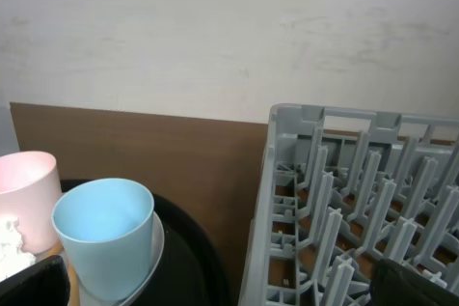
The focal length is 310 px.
Operator: Is the pink cup @ <28, 193> on the gripper's right or left side? Tell me briefly.
Robot: For the pink cup @ <28, 193>, it's left.
Operator: I'd like the distance from the camera to the small blue cup @ <103, 212>. [m] Tell me briefly.
Robot: Maybe 0.278 metres.
Operator: Give the along-axis distance from the fingertip plane to the pink cup @ <28, 193>. [m] Tell me briefly.
Robot: Close to 0.159 metres.
Operator: Could you work out how far sideways the hand needs to shift to line up with the small blue cup @ <103, 212>? [m] Tell me briefly.
Robot: About 0.100 metres to the left.
